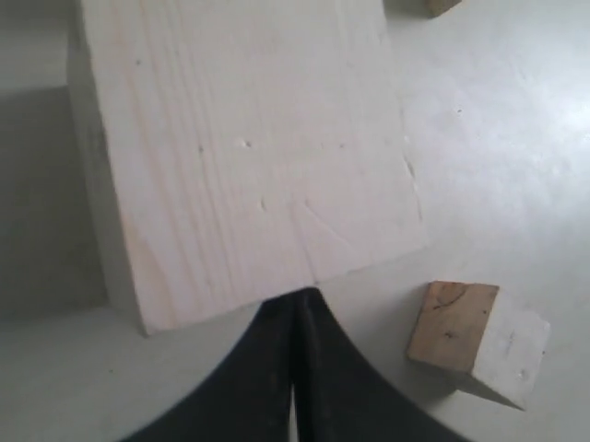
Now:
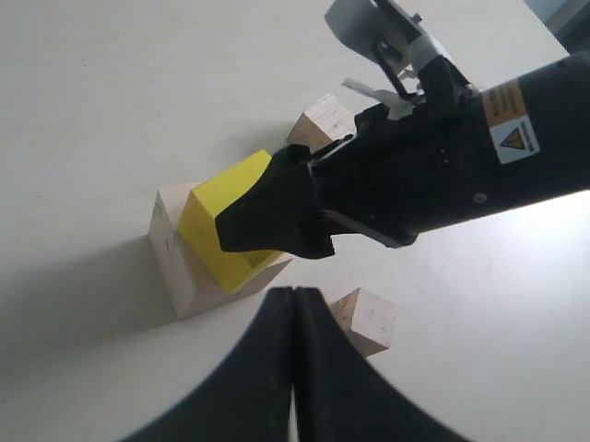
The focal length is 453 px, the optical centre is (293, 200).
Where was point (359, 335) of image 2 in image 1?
[482, 386]
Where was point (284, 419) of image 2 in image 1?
on the gripper
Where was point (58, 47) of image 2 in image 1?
out of view
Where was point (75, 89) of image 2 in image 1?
out of view
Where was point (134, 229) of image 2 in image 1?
[24, 64]
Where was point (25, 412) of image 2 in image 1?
out of view
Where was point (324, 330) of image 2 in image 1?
on the gripper
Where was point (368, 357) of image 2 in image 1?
[459, 392]
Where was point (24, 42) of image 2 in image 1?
out of view
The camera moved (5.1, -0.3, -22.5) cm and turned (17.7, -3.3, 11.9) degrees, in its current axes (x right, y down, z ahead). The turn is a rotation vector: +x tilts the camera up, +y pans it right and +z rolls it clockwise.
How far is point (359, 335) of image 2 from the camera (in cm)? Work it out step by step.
Same point in image 1: (482, 386)
Lens distortion: small
With the camera's turn undone = (482, 386) rotated by (-17.7, 3.3, -11.9) degrees = (613, 528)
Parallax in x = 613 - 359 = 254 px
Pixels from centre = 613 - 293 = 320 px
Depth = (focal length × move right - pixels from centre × move ahead) / parallax = (453 × 5.1 - 320 × (-22.5)) / 254 = (2310.3 - (-7200)) / 254 = 9510.3 / 254 = 37.4 cm
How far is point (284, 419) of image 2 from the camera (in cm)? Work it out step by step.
Same point in image 1: it moves with the camera, so can't triangulate
Depth by eye ≈ 6.3 cm
